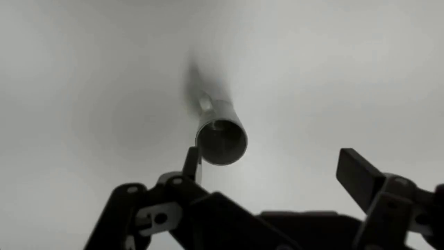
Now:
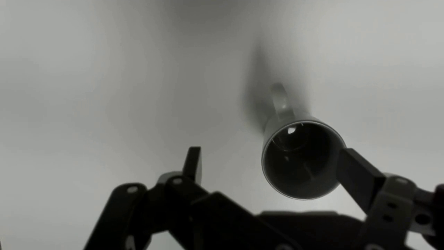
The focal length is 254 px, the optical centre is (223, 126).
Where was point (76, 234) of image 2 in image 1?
[58, 203]
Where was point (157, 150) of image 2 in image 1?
[120, 134]
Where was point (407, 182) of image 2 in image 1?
on the gripper
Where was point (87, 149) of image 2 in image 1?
[60, 137]
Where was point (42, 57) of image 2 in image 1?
[9, 65]
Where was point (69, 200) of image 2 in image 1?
[49, 178]
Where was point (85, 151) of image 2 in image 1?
[58, 139]
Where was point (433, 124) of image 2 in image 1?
[311, 106]
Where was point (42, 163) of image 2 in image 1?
[19, 151]
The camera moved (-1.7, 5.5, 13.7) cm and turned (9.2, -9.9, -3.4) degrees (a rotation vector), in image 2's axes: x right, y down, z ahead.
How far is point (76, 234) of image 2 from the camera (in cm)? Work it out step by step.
Match in image 1: (58, 203)
Lens distortion: small
Without the rotation = (58, 203) rotated by (-9.2, 9.9, 3.4) degrees = (102, 232)
Shift in x = 102 - 76 = 26 px
Pixels from centre = 102 - 223 = -121 px
Depth = (focal length * move right - pixels from centre * move ahead) / shift = (254 * (-1.7) - (-121) * 13.7) / 26 = (-431.8 - (-1657.7)) / 26 = 1225.9 / 26 = 47.2 cm
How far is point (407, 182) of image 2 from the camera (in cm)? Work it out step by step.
Match in image 1: it moves with the camera, so can't triangulate
Depth by eye: about 11.5 cm
